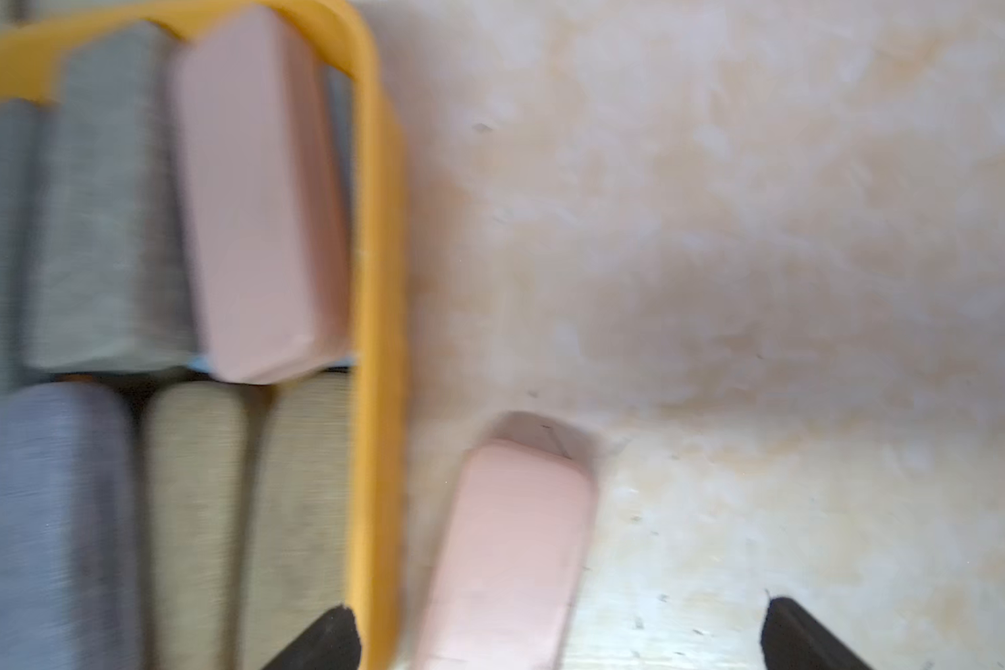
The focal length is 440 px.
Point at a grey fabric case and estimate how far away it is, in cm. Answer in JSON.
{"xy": [109, 319], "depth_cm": 21.1}
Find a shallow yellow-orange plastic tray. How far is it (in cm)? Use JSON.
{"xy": [342, 45], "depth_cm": 22.9}
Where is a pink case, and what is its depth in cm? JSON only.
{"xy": [263, 199], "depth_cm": 21.1}
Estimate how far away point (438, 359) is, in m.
0.262
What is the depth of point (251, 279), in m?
0.208
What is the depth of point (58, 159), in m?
0.228
